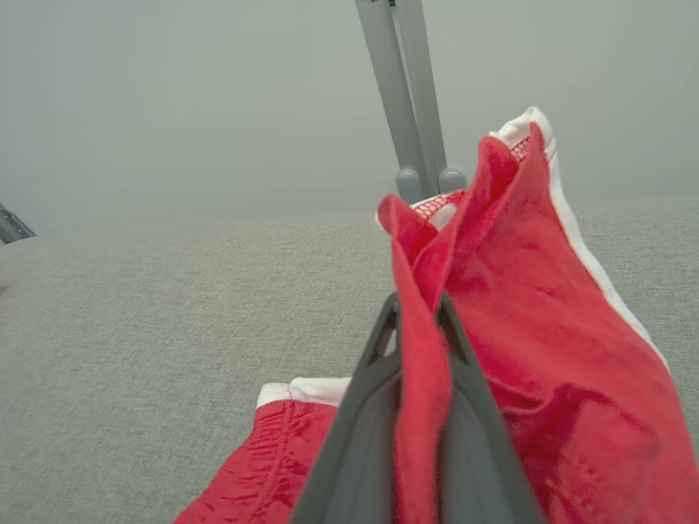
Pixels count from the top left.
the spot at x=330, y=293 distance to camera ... 298 mm
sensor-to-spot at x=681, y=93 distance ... 432 mm
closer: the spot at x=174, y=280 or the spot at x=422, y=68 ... the spot at x=174, y=280
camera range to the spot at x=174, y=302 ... 342 mm
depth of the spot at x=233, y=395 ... 253 mm
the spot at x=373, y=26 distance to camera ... 512 mm
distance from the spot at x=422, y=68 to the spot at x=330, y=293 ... 361 mm
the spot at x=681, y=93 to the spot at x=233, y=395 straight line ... 555 mm
